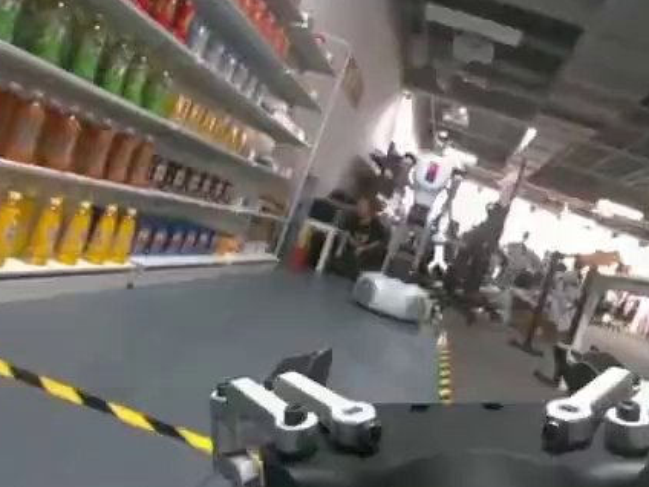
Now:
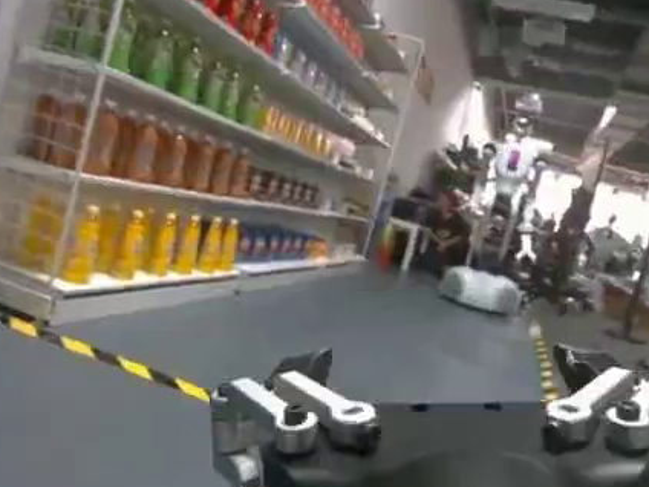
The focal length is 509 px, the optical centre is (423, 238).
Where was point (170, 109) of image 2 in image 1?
[62, 86]
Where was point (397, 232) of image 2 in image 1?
[313, 233]
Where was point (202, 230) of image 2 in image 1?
[93, 218]
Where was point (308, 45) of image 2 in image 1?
[228, 36]
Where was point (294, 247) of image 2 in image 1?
[200, 242]
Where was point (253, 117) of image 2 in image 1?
[160, 103]
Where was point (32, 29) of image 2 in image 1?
out of view
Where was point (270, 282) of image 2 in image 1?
[168, 277]
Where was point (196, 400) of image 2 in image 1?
[66, 402]
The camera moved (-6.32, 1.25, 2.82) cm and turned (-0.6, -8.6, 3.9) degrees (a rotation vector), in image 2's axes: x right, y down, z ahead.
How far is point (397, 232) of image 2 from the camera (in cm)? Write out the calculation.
Same point in image 1: (313, 233)
Lens distortion: small
Corrected for the turn = (313, 233) rotated by (0.6, 8.6, -3.9) degrees = (391, 233)
Disparity in x = 391 − 397 = -6 px, too small to triangulate
Depth by eye ≈ 552.9 cm
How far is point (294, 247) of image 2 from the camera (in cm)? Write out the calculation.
Same point in image 1: (200, 242)
Lens distortion: small
Corrected for the turn = (200, 242) rotated by (0.6, 8.6, -3.9) degrees = (287, 248)
Disparity in x = 287 − 294 = -7 px, too small to triangulate
Depth by eye ≈ 319.1 cm
